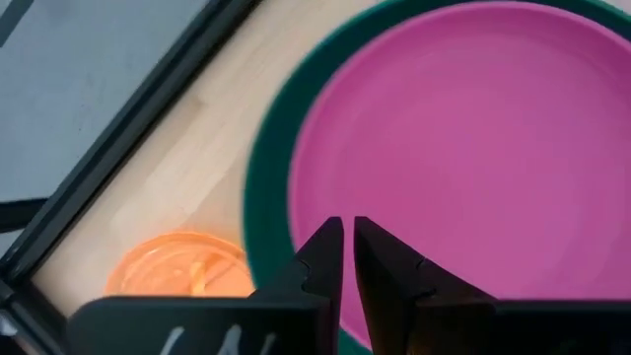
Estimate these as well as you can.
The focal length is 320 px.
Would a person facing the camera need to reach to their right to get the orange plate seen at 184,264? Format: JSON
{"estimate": "yes"}
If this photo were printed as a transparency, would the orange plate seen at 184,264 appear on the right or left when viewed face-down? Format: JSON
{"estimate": "right"}
